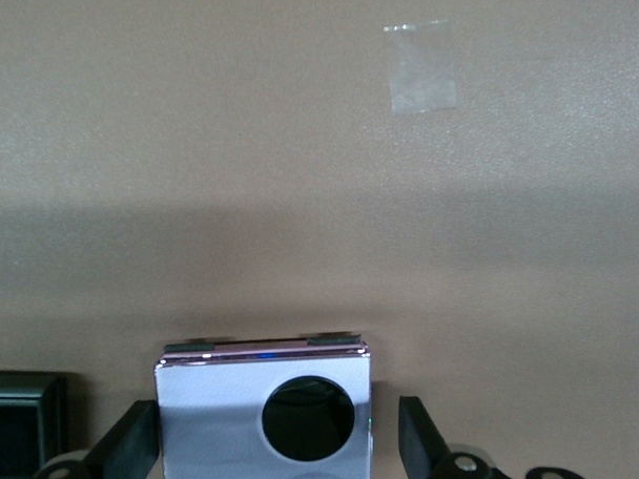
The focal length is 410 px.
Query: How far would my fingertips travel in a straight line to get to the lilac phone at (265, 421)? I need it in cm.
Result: 2.2 centimeters
